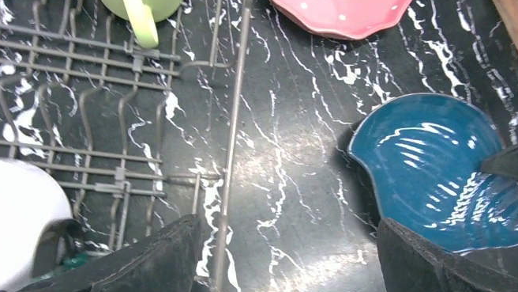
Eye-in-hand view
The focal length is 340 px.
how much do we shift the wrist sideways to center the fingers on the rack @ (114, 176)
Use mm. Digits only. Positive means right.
-157
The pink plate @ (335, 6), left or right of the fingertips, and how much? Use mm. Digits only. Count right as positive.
49
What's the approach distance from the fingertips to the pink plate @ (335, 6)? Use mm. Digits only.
306
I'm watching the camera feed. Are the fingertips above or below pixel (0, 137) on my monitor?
below
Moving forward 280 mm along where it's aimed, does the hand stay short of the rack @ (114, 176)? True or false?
false
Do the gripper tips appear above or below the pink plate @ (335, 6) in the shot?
below
